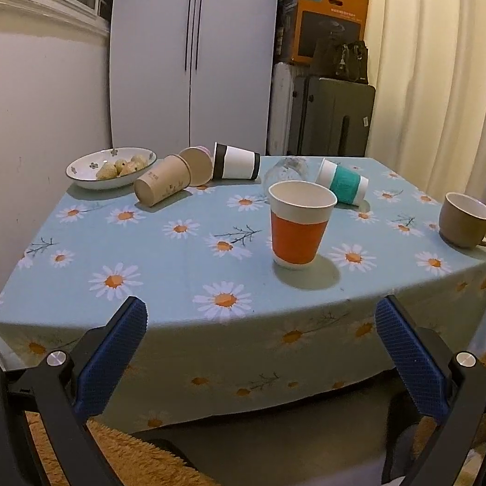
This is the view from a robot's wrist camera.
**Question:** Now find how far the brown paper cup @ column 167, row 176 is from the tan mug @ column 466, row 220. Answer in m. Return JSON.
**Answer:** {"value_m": 0.492}

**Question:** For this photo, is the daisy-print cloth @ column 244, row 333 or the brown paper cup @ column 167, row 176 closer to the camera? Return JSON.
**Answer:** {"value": "daisy-print cloth"}

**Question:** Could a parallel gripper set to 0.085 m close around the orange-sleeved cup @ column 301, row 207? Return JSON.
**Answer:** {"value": true}

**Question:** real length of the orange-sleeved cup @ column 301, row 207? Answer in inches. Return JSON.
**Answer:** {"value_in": 4.0}

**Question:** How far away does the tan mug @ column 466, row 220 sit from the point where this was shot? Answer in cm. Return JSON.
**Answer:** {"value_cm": 37.3}

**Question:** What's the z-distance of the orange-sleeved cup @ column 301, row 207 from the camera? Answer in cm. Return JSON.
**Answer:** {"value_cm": 29.2}

